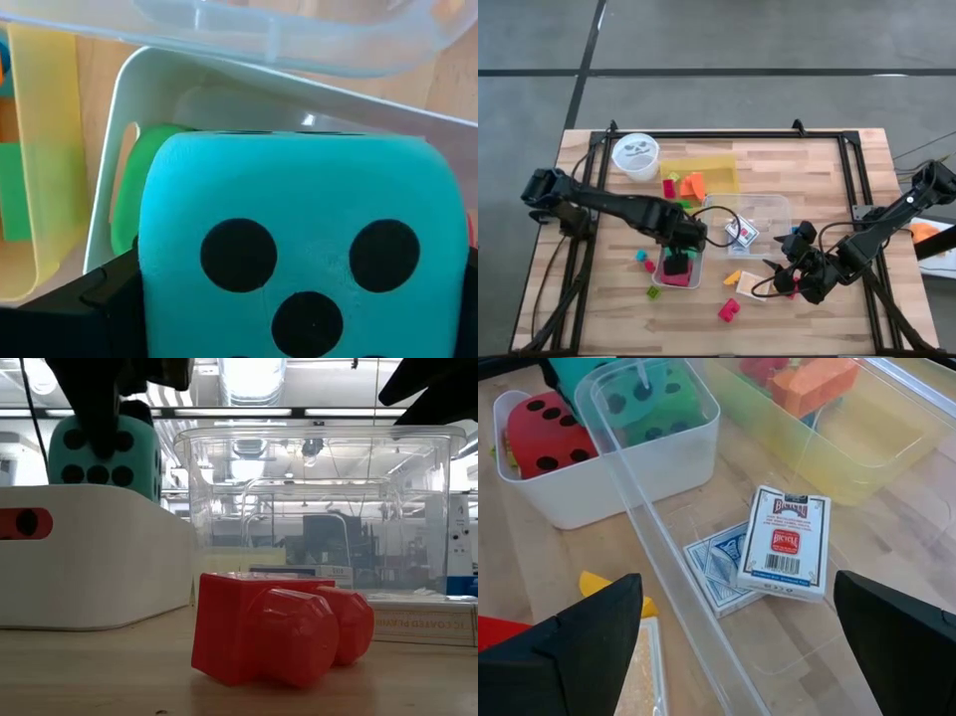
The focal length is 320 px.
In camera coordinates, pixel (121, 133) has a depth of sixteen centimetres.
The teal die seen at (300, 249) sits seven centimetres from the camera.
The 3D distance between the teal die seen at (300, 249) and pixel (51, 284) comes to twenty-six centimetres.
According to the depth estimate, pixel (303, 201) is seven centimetres from the camera.
